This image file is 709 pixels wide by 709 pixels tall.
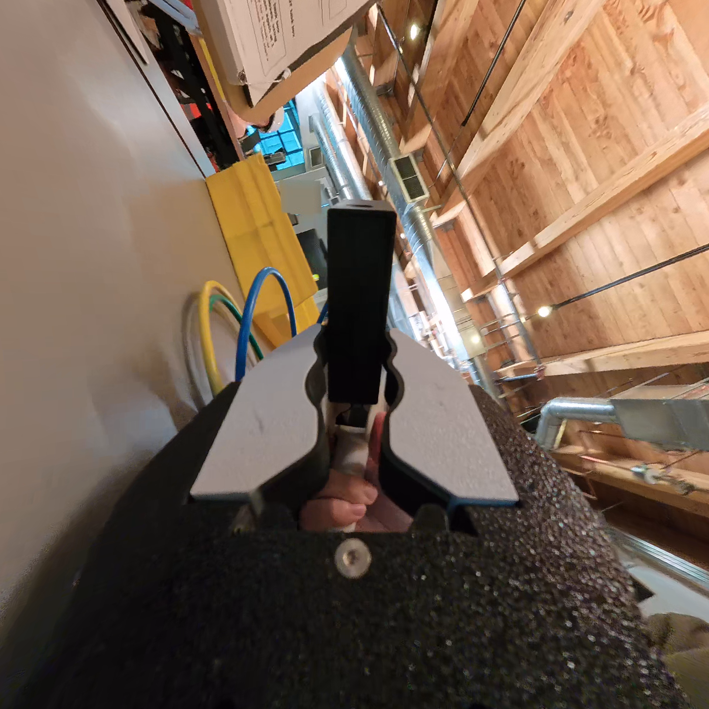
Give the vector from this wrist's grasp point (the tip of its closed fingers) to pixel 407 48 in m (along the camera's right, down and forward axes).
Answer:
(0.707, -4.070, 3.824)

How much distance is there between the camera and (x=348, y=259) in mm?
109

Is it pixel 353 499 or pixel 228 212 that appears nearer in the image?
pixel 353 499

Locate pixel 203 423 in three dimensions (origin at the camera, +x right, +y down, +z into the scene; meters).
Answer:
(-0.040, 0.018, 0.079)

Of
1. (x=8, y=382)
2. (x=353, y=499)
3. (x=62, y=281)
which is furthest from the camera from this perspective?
(x=353, y=499)

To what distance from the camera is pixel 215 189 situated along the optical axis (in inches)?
18.82

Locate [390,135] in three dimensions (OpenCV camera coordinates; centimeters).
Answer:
(50.4, -303.7, 412.2)

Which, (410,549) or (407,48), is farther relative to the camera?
(407,48)

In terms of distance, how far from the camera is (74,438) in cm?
8.3

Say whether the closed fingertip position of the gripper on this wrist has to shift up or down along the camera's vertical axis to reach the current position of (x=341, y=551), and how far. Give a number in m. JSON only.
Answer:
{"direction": "down", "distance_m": 0.044}

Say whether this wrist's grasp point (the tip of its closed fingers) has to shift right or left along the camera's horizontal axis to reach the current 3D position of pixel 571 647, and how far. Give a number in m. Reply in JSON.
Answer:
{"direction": "right", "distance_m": 0.029}

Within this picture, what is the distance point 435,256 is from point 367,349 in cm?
426.8

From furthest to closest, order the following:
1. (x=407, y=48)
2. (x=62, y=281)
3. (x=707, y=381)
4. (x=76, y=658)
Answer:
(x=407, y=48)
(x=707, y=381)
(x=62, y=281)
(x=76, y=658)

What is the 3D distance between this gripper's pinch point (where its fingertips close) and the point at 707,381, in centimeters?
278.6

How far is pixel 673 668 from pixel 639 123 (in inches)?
124.47

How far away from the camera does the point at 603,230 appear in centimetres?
257.9

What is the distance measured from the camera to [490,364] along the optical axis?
4.515 meters

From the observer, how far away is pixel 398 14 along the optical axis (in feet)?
12.678

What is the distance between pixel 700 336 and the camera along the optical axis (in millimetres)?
2080

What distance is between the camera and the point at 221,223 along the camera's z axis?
1.518 feet

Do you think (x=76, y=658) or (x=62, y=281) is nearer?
(x=76, y=658)

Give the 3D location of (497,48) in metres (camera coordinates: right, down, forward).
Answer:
(1.399, -2.990, 2.907)

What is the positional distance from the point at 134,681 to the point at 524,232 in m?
4.156

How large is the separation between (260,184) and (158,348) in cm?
42.4

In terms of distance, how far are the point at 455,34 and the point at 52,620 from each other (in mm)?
4764

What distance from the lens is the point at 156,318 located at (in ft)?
0.507

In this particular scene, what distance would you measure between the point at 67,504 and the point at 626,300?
357.1cm
